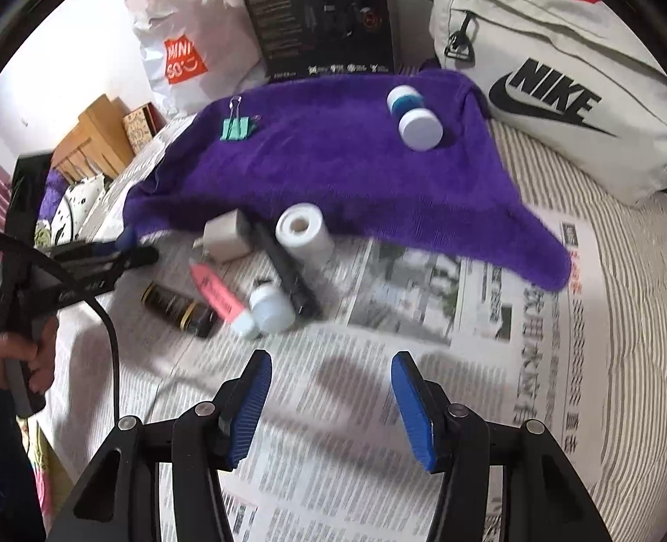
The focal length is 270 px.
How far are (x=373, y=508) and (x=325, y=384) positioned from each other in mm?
74

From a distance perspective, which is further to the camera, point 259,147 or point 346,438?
point 259,147

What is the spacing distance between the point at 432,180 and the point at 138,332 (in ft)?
0.863

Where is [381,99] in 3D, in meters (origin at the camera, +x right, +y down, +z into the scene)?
(0.054, -0.195, 0.264)

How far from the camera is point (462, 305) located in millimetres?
148

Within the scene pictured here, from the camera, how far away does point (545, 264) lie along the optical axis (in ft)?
0.426

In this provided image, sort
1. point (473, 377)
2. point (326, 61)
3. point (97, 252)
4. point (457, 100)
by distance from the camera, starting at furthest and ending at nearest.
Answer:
point (326, 61) > point (457, 100) > point (97, 252) > point (473, 377)

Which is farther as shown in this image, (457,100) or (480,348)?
(457,100)

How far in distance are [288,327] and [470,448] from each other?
12.0cm

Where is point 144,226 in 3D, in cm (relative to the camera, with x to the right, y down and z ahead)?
(-19.4, -4.9, 23.2)

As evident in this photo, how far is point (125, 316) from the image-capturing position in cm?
18.8

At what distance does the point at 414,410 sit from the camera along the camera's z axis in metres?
0.079

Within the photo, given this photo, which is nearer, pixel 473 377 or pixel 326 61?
pixel 473 377

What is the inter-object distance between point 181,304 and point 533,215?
0.771 feet

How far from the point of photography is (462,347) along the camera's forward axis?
135 millimetres

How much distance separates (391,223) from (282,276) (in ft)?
0.238

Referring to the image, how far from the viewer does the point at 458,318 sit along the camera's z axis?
0.144 metres

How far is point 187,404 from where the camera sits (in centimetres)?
13.8

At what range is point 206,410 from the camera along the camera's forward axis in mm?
71

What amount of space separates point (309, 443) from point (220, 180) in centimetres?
24.2

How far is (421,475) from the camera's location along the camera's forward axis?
101 mm

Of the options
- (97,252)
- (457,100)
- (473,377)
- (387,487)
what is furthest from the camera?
(457,100)

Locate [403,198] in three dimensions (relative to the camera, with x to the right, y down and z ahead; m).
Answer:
(0.039, -0.041, 0.148)
